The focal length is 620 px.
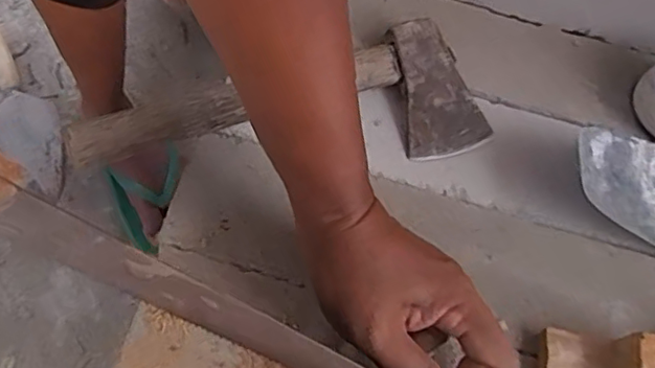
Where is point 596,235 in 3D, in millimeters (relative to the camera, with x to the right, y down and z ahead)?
(199, 37, 485)

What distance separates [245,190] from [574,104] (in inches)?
11.57

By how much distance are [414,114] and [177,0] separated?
0.652m

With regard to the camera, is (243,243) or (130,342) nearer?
(130,342)

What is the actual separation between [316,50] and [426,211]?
206 millimetres

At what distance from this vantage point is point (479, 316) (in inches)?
14.01

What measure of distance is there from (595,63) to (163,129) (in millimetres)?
384

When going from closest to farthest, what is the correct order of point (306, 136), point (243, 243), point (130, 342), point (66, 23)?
1. point (306, 136)
2. point (130, 342)
3. point (243, 243)
4. point (66, 23)

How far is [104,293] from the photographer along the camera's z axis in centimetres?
78.8

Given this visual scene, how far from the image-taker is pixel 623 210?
1.484 ft

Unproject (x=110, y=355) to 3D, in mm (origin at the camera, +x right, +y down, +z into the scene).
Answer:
(-271, 211, 758)

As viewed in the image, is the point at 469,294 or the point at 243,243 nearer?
the point at 469,294

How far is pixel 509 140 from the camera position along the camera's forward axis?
509 millimetres

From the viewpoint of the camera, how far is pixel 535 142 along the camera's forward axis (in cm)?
51.1

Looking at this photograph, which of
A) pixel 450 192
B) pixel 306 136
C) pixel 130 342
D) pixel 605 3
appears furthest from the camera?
pixel 605 3

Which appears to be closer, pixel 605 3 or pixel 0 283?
pixel 605 3

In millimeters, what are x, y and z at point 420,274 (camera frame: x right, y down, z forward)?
(50, 49, 352)

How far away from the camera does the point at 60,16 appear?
64.2cm

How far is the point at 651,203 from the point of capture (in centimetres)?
47.6

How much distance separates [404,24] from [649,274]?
26.3cm

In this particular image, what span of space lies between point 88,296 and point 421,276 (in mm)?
574

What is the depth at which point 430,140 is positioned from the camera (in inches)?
19.32

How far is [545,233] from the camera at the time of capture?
0.477 meters
